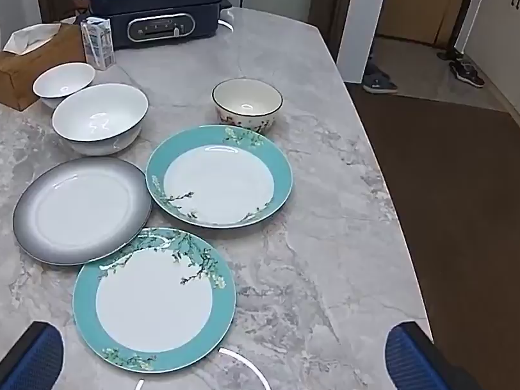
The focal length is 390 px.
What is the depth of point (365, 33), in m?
1.907
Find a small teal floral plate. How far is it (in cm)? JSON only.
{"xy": [212, 175], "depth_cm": 59.2}
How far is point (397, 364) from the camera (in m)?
0.110
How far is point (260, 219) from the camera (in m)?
0.505
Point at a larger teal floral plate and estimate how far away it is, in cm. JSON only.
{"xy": [152, 307], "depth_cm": 44.5}
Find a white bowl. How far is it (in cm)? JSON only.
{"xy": [244, 102], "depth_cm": 63.8}
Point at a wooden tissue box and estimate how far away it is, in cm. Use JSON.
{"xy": [9, 73], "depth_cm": 63.0}
